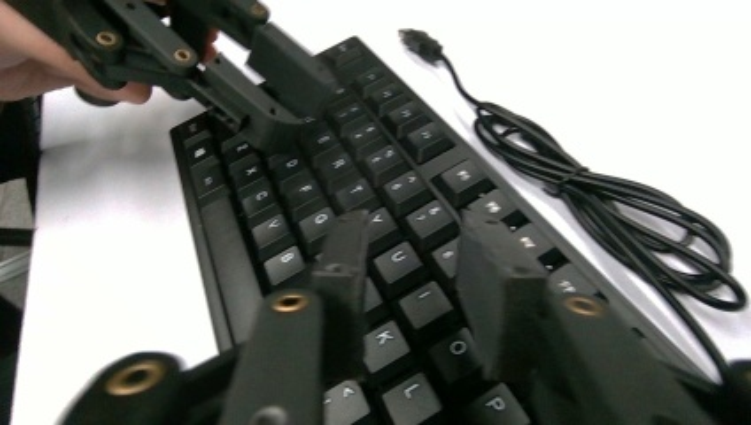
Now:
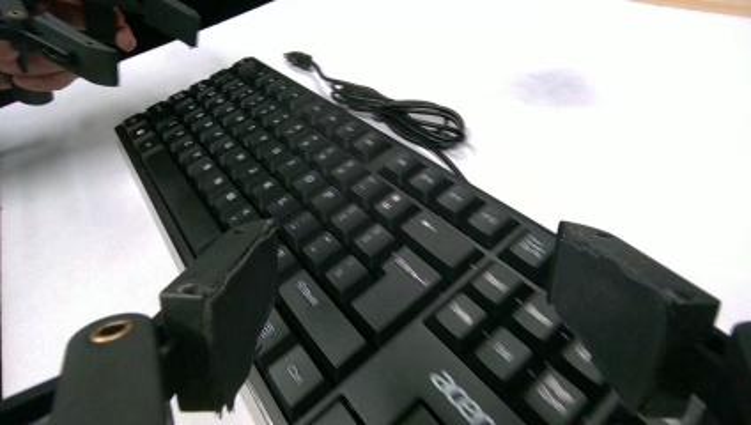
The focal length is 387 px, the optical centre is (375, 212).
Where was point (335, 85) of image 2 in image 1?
[482, 111]
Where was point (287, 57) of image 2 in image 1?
[405, 39]
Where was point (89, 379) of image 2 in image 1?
on the gripper
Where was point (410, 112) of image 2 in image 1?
[619, 202]
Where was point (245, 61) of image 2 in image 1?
[347, 46]
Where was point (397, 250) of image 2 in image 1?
out of view
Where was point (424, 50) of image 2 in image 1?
[623, 57]
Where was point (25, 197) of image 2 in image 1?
[62, 217]
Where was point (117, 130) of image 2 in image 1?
[173, 136]
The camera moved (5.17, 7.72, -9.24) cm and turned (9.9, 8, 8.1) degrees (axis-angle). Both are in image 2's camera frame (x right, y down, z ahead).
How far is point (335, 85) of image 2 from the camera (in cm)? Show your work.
Match in image 1: (482, 111)
Lens distortion: small
Corrected for the turn = (482, 111) rotated by (-9.9, -8, -8.1) degrees = (414, 172)
Shift in y = 172 - 85 = 87 px
Pixels from centre = 172 - 212 = -40 px
Depth = (focal length × move down - pixels from centre × move ahead) / shift = (387 × 7.72 - (-40) × (-9.24)) / 87 = (2987.64 - 369.6) / 87 = 2618.04 / 87 = 30.1 cm
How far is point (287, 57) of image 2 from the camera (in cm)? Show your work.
Match in image 1: (405, 39)
Lens distortion: small
Corrected for the turn = (405, 39) rotated by (-9.9, -8, -8.1) degrees = (332, 115)
Shift in y = 115 - 57 = 58 px
Pixels from centre = 115 - 212 = -97 px
Depth = (focal length × move down - pixels from centre × move ahead) / shift = (387 × 7.72 - (-97) × (-9.24)) / 58 = (2987.64 - 896.28) / 58 = 2091.36 / 58 = 36.1 cm
